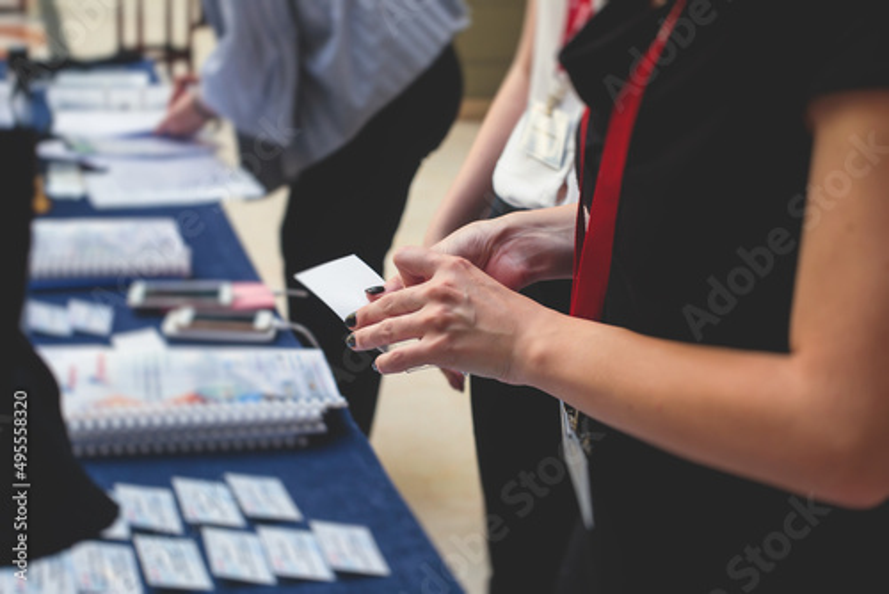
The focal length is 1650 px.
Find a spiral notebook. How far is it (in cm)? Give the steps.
Position in the image: (191, 399)
Edge pixels: (63, 399), (344, 399)
Span in pixels = 344 - 63 = 281 px
Real span ≈ 27.6 cm
Distance = focal length × real span / span in pixels = 1650 × 27.6 / 281 = 162.1 cm
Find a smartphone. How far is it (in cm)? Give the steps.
Position in the image: (219, 326)
Edge pixels: (162, 324), (276, 328)
Span in pixels = √((276 - 162)² + (328 - 324)²) = 114 px
Real span ≈ 12.6 cm
Distance = focal length × real span / span in pixels = 1650 × 12.6 / 114 = 182.4 cm
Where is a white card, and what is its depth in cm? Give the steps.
Position in the image: (342, 283)
Edge pixels: (296, 278), (384, 283)
Span in pixels = √((384 - 296)² + (283 - 278)²) = 88 px
Real span ≈ 6.4 cm
Distance = focal length × real span / span in pixels = 1650 × 6.4 / 88 = 120.0 cm
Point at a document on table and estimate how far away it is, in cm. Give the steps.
Position in the image: (169, 182)
Edge pixels: (88, 185), (255, 180)
Span in pixels = √((255 - 88)² + (185 - 180)²) = 167 px
Real span ≈ 24.3 cm
Distance = focal length × real span / span in pixels = 1650 × 24.3 / 167 = 240.1 cm
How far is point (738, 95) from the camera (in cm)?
107.8
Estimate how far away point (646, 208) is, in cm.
111.9
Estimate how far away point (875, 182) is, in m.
1.01
